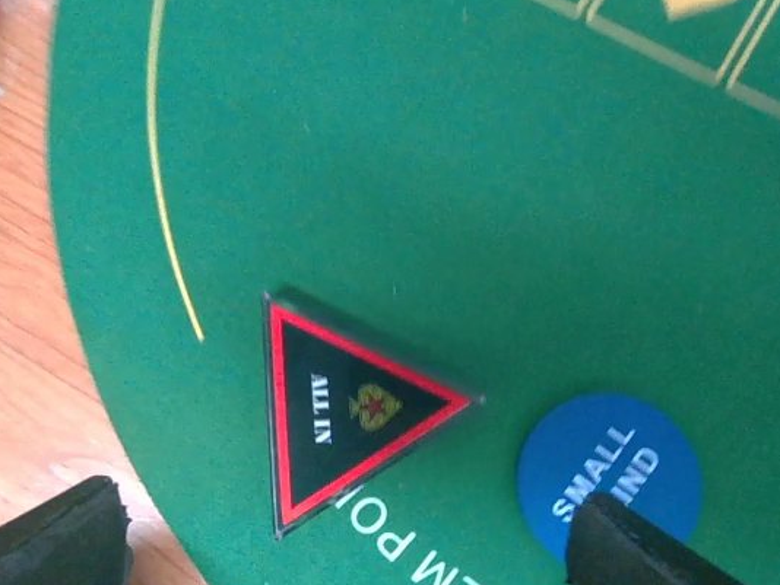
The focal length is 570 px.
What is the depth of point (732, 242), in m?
0.160
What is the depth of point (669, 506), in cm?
15.3
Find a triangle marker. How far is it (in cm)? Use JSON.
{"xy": [354, 404], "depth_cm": 16.1}
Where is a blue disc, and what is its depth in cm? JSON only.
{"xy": [609, 470], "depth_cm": 15.5}
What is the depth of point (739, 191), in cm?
16.2
